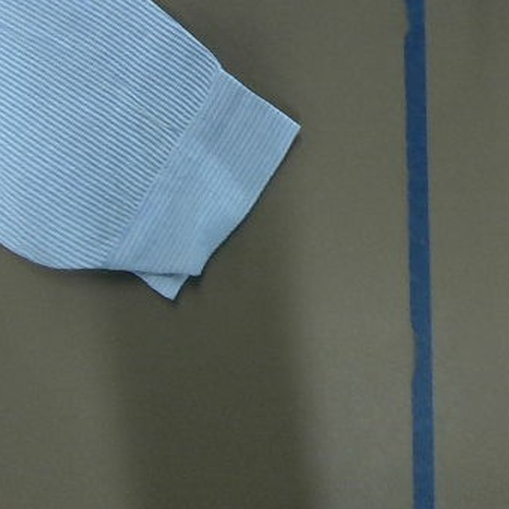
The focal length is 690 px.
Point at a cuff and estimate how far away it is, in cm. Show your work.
Position in the image: (213, 176)
Endpoints: (156, 273), (261, 97)
Span in the image = sqrt((261 - 156)**2 + (273 - 97)**2) = 205 px
Physical span ~ 9.3 cm
Depth = focal length * physical span / span in the image = 690 * 9.3 / 205 = 31.3 cm
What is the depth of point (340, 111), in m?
0.320
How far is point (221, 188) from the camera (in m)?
0.319
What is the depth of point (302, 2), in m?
0.318
